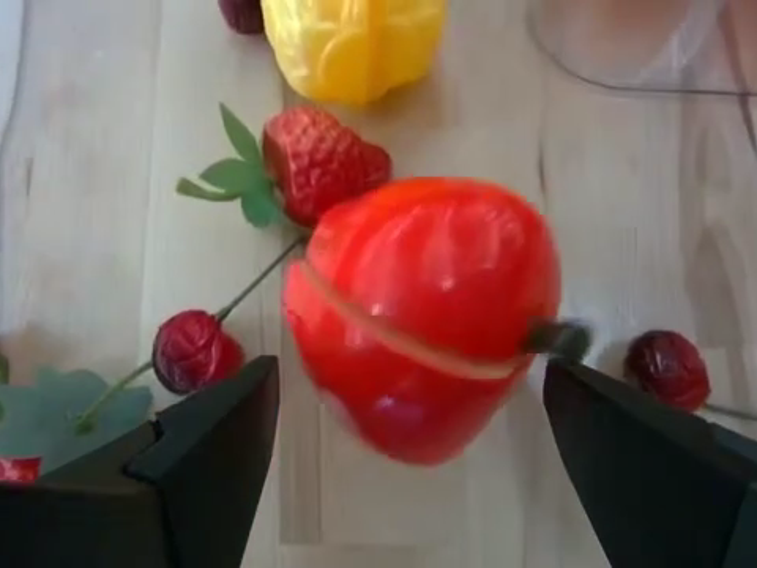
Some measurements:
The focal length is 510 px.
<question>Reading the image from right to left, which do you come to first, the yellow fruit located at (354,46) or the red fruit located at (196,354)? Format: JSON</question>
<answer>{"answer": "the yellow fruit"}</answer>
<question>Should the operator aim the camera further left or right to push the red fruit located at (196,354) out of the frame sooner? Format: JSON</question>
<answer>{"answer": "right"}</answer>
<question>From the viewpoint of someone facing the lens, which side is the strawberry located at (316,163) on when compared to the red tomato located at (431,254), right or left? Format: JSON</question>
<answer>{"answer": "right"}</answer>
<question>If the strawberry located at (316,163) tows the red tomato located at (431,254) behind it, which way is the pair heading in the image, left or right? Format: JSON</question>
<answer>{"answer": "left"}</answer>
